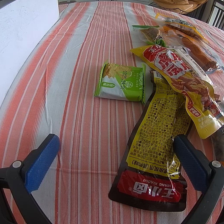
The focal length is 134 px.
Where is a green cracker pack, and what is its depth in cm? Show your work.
Location: (121, 83)
Endpoints: (99, 78), (144, 83)
Apparent span = sqrt((144 - 99)^2 + (83 - 78)^2) = 45 px
Real span: about 5.1 cm
Distance from the camera = focal length * real span / apparent span = 134 * 5.1 / 45 = 15.2 cm
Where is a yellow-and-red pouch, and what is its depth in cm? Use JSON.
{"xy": [179, 75], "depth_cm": 14.3}
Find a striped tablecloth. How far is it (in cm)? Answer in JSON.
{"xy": [92, 34], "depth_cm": 23.1}
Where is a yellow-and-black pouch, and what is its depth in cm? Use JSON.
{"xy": [157, 138], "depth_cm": 10.8}
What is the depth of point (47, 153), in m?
0.09
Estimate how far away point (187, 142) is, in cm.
8.8
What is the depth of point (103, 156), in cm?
10.7
